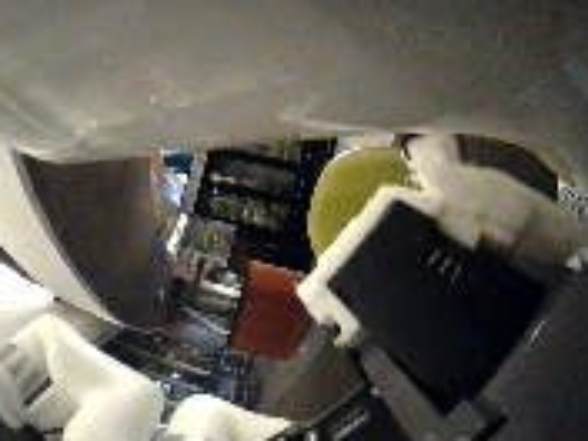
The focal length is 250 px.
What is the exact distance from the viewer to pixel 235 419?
0.915ft

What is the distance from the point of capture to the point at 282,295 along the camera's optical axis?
2.639 m

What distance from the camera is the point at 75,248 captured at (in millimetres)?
1696

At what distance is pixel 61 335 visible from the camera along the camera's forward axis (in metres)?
0.240

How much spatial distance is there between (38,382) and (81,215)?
2120 mm

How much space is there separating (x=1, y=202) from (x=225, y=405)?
89.85 inches

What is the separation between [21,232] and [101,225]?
30.93 inches

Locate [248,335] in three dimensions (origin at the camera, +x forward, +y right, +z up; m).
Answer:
(2.671, -0.452, -1.287)

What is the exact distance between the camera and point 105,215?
204.9 centimetres

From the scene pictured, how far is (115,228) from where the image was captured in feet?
7.449

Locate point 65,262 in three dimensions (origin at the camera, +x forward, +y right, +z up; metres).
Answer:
(1.581, -1.901, -0.394)

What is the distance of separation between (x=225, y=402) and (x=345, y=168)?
57.9cm

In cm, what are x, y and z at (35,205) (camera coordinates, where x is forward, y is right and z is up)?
(117.4, -177.0, 8.6)

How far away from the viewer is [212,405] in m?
0.286

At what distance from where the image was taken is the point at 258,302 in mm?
2604

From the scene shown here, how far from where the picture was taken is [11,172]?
909mm
